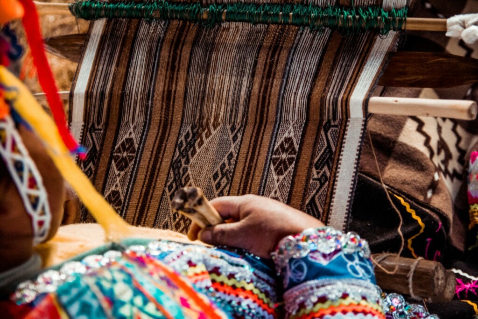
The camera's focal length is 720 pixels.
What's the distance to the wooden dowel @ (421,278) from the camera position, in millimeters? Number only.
871

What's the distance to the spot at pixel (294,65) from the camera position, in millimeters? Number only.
1071

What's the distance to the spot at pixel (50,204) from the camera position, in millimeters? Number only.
647

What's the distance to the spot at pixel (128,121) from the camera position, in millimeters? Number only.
1190

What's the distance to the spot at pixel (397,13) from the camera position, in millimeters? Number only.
1004

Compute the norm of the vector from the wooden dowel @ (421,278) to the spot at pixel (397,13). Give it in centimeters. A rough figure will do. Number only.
37

